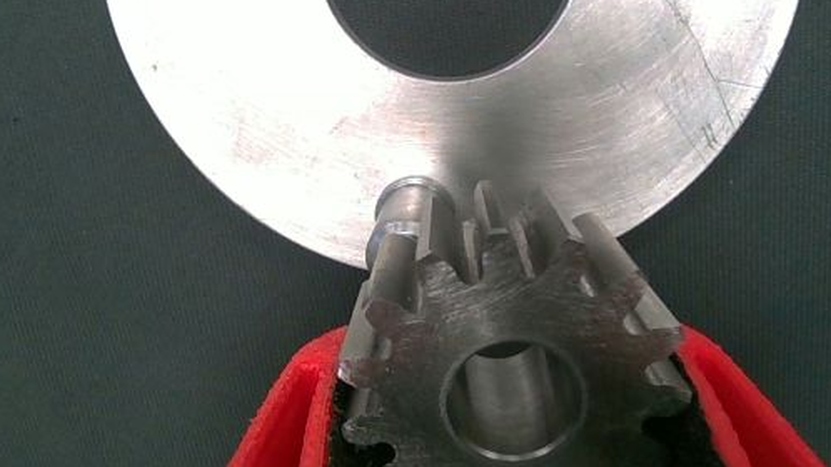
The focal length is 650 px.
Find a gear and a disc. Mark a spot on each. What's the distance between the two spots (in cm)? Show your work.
Gear: at (503, 414), depth ≈ 8.0 cm
Disc: at (656, 59), depth ≈ 12.9 cm
Offset in the image plane ≈ 6.5 cm
Depth offset = 12.9 − 8.0 = 4.9 cm
Distance = √(offset in the image plane² + depth offset²) = √(6.5² + 4.9²) = 8.1 cm
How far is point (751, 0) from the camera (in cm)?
12.5
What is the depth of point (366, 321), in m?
0.08
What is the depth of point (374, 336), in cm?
7.5
